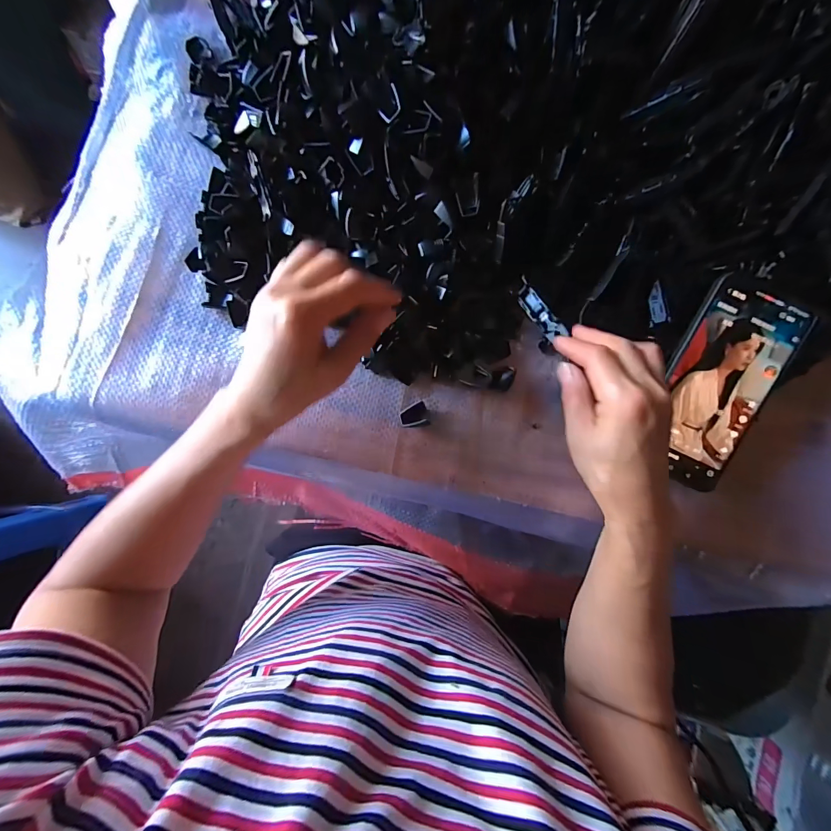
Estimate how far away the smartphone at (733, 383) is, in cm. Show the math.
Opposite edges: (785, 296), (674, 479)
Real span across the view ≈ 17.3 cm
Span in the image = √((785 − 674)² + (479 − 296)²) = 214 px
Focal length ≈ 380 px
Depth = focal length × real span / span in the image = 380 × 17.3 / 214 = 30.7 cm
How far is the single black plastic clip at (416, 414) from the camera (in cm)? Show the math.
Opposite edges: (399, 415), (429, 415)
Real span across the view ≈ 2.5 cm
Span in the image = 429 − 399 = 30 px
Depth = focal length × real span / span in the image = 380 × 2.5 / 30 = 31.7 cm
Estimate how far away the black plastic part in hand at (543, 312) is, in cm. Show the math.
Opposite edges: (523, 281), (568, 335)
Real span across the view ≈ 5.9 cm
Span in the image = √((568 − 523)² + (335 − 281)²) = 70 px
Depth = focal length × real span / span in the image = 380 × 5.9 / 70 = 32.0 cm
